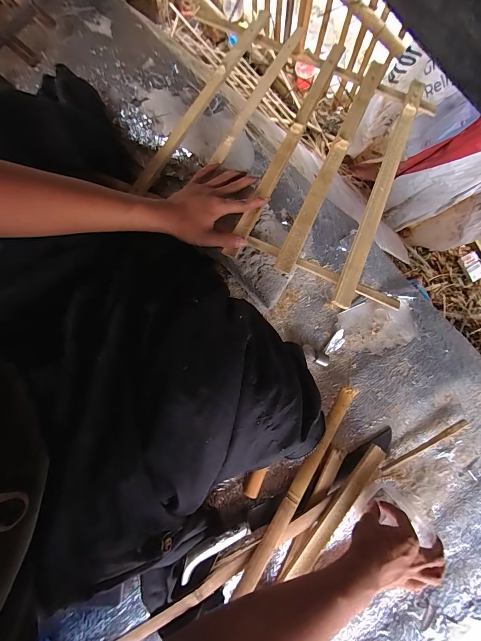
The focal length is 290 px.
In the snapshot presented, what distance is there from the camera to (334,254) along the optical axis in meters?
0.571

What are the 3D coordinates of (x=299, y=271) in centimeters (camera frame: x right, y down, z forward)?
(11.4, -9.6, 56.0)

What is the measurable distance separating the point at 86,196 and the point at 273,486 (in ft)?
1.704

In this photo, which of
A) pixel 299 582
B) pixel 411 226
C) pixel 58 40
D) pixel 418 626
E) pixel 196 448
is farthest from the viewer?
pixel 411 226

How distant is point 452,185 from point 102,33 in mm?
948

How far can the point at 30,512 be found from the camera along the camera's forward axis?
0.248 meters

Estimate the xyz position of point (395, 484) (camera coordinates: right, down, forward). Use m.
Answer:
(0.263, 0.279, 0.495)

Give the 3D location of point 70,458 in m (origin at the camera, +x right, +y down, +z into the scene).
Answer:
(-0.167, 0.136, 0.288)

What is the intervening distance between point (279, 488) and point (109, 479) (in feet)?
1.022

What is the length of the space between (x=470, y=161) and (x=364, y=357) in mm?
633

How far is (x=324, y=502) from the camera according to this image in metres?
0.469

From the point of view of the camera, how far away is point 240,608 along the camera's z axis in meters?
0.325

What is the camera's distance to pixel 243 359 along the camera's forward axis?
0.302m

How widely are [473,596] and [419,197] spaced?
3.154ft

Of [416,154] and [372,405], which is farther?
[416,154]

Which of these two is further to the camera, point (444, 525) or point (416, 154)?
point (416, 154)

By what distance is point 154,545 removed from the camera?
1.098 ft

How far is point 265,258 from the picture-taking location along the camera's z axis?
1.537 feet

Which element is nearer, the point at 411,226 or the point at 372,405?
the point at 372,405

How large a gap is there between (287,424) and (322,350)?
246 mm

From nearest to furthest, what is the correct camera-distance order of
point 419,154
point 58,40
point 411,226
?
point 58,40, point 419,154, point 411,226

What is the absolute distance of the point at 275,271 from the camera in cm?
46.4

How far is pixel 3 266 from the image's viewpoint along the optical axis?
0.366m
